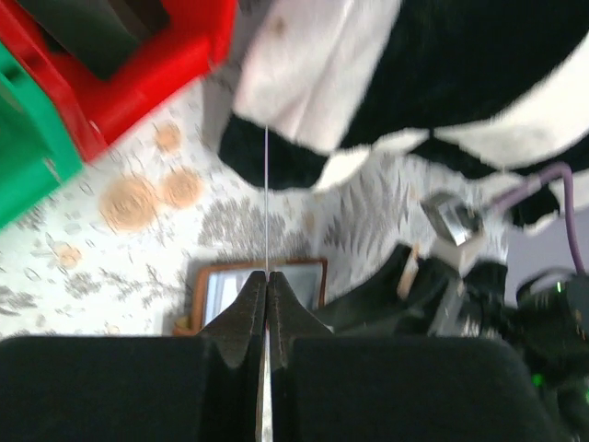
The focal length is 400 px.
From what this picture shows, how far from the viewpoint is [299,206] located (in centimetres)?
38.1

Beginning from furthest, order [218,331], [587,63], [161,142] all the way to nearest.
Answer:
[587,63] → [161,142] → [218,331]

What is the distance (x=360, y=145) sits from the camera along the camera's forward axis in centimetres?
27.6

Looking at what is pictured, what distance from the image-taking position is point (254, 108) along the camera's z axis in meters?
0.27

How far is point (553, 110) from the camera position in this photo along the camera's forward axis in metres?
0.34

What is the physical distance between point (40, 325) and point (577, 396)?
16.36 inches

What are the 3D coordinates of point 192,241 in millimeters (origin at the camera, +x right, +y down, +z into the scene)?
(-81, 16, 309)

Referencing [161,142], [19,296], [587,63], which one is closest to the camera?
[19,296]

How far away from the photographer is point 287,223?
37.4 centimetres

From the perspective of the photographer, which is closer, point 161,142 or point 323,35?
point 323,35

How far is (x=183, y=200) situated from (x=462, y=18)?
0.22 metres

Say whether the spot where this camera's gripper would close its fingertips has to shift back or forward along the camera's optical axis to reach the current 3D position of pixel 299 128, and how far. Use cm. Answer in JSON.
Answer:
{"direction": "forward", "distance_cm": 11.3}

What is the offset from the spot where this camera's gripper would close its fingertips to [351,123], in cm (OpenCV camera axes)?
(4.6, -8.3, 10.9)

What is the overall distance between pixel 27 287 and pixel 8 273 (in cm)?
1.4

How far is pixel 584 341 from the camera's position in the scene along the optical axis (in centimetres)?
29.1

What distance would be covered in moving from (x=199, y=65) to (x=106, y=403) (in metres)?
0.24

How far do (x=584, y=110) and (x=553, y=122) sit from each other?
0.116 ft

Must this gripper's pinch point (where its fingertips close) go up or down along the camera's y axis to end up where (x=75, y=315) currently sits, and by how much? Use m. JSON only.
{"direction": "down", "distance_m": 0.043}

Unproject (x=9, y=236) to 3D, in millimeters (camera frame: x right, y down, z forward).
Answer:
(-170, 9, 225)

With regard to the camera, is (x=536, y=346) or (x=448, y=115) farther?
(x=536, y=346)

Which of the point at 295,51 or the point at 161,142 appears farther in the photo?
the point at 161,142

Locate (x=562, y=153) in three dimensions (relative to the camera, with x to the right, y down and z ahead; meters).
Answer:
(0.285, -0.072, 0.433)

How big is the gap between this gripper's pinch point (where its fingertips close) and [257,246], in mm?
207

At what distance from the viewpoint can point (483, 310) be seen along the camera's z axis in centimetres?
35.0

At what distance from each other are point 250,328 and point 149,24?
235 millimetres

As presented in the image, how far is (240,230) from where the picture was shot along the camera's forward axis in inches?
13.33

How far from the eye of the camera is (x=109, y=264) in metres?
0.27
